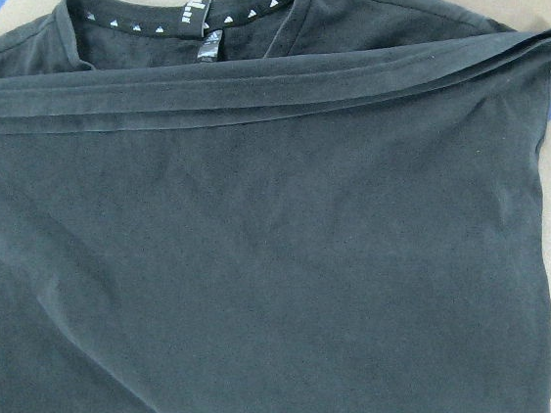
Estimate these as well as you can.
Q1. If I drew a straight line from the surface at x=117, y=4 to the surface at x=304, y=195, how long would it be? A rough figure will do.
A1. About 219 mm.

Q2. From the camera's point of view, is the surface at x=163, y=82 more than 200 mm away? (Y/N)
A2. Y.

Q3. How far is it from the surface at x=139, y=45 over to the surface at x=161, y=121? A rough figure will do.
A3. About 67 mm.

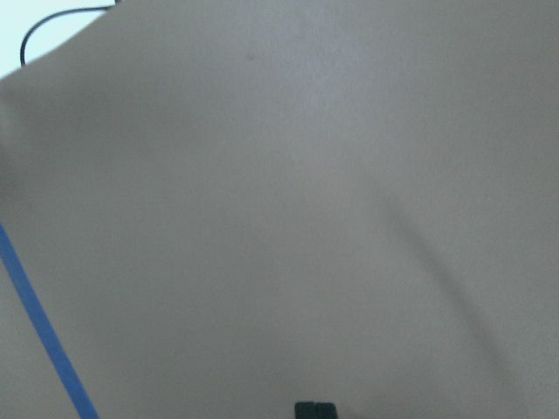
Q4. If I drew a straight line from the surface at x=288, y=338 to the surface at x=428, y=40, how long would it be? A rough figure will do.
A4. About 193 mm.

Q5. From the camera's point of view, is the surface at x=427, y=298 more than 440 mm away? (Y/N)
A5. N.

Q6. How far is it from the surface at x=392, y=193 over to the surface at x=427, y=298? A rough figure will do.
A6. About 62 mm.

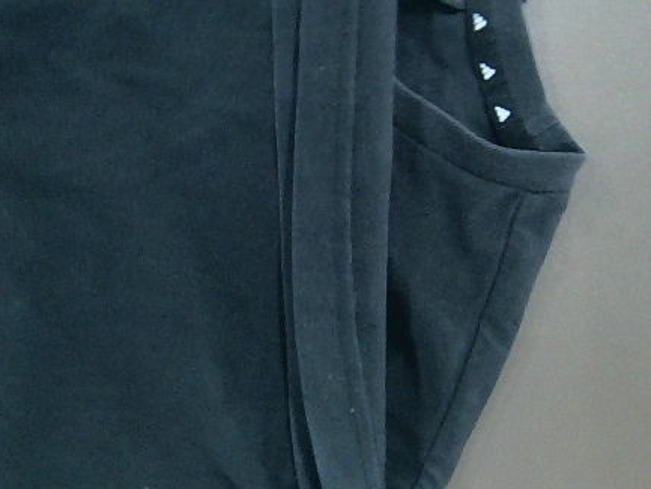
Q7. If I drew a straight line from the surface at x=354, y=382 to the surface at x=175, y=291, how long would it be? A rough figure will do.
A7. About 72 mm.

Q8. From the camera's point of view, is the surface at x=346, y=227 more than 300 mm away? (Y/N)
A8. N.

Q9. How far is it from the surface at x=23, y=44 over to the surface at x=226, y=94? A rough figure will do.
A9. About 79 mm.

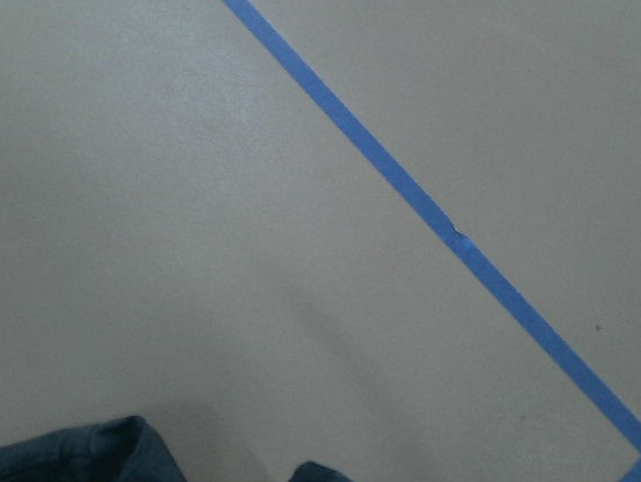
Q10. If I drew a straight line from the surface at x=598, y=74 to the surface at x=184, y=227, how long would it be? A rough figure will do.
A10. About 222 mm.

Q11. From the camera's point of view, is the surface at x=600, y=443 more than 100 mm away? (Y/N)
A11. Y.

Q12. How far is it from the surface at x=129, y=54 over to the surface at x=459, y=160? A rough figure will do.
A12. About 174 mm.

